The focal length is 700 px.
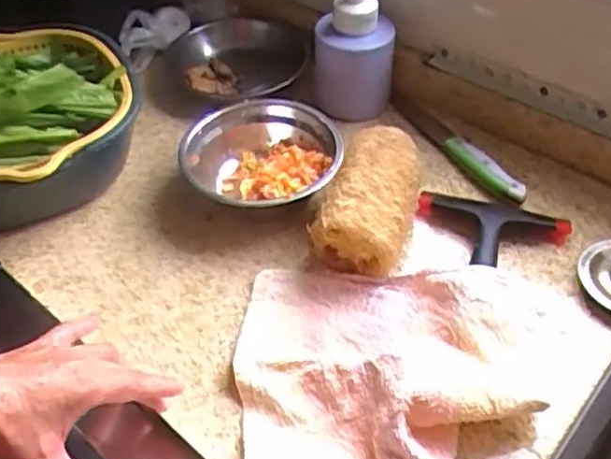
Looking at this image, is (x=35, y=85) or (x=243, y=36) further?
(x=243, y=36)

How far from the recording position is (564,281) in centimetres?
60.3

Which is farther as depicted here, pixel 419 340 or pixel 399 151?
pixel 399 151

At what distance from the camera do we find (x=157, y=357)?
0.560 m

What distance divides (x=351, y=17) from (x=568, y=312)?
342 mm

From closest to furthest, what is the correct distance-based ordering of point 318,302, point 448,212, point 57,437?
point 57,437 < point 318,302 < point 448,212

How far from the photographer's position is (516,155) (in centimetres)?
72.1

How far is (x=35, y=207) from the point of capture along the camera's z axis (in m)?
0.614

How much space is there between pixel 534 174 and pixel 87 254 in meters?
0.432

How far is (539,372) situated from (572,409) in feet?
0.111

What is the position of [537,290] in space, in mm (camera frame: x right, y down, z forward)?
(197, 51, 601)

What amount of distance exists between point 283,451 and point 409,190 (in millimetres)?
243

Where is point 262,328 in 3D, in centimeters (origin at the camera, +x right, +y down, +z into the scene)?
(-3.4, 7.9, 56.5)

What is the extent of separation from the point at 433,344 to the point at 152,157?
0.357 metres

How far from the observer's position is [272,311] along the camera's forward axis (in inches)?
22.89

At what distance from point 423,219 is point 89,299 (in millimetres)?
307

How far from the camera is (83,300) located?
1.972 ft

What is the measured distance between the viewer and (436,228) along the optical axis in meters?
0.651

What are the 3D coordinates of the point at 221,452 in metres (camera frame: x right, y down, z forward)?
(-0.059, 0.158, 0.502)

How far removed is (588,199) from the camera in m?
0.663

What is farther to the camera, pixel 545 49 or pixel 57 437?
pixel 545 49

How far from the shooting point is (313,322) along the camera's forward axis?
1.867ft

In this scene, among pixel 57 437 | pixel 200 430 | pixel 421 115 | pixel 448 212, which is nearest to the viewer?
pixel 57 437
